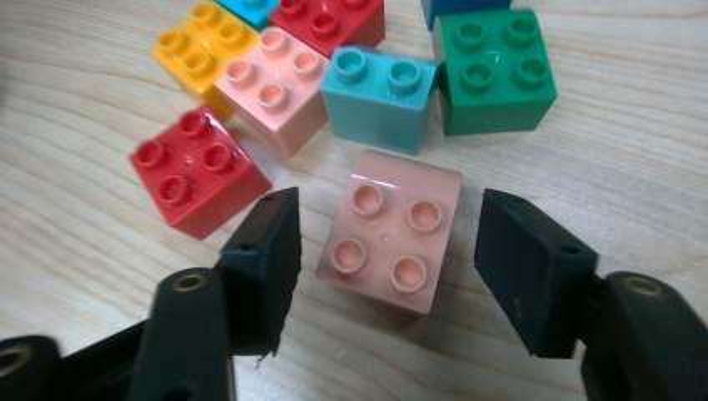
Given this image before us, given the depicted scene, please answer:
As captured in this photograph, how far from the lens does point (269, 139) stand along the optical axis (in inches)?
5.11

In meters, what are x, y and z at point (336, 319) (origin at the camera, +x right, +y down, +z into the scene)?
(-0.005, 0.037, 0.112)

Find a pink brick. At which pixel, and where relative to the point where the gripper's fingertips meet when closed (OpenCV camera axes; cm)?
(389, 229), offset (0.0, 0.1, -2.1)

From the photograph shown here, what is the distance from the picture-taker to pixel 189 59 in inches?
5.00

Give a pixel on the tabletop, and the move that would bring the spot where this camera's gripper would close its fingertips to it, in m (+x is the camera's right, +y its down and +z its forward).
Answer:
[75,218], offset (-0.112, 0.000, 0.022)

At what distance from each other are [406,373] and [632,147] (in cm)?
10.5

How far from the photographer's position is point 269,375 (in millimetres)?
109

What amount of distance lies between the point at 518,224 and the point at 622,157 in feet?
0.239

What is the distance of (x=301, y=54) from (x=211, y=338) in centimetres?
9.6

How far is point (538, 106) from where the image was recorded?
4.41 inches

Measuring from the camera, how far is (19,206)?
0.139 meters

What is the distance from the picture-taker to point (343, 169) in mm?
129

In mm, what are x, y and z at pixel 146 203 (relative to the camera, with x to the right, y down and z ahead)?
(-77, 1, 133)

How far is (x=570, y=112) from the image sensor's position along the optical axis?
12.7cm

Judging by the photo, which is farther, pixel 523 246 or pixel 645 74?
pixel 645 74

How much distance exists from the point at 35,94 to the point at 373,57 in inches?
5.99

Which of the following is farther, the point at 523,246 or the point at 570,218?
the point at 570,218

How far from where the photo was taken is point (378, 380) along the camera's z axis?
0.105m
